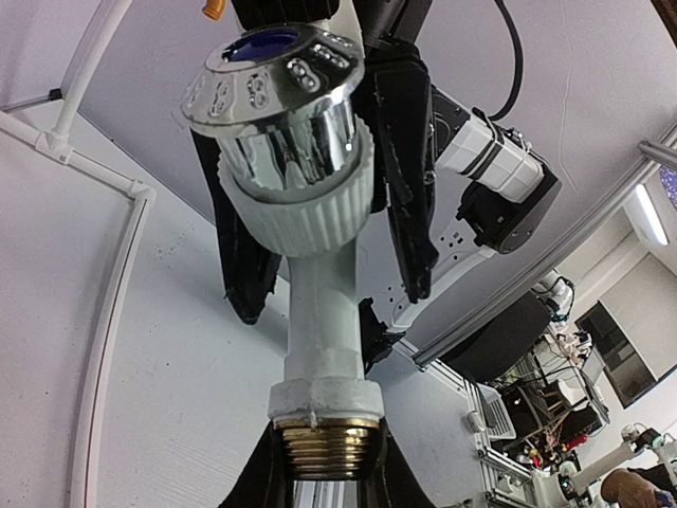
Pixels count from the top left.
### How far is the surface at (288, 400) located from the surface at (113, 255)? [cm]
49.1

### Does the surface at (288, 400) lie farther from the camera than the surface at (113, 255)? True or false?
False

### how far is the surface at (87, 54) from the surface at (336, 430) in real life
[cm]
56.4

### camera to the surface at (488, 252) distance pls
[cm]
43.5

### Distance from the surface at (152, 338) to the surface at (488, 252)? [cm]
45.2

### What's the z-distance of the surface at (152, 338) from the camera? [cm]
42.7

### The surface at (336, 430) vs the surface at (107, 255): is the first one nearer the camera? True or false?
True

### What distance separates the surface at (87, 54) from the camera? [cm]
38.4

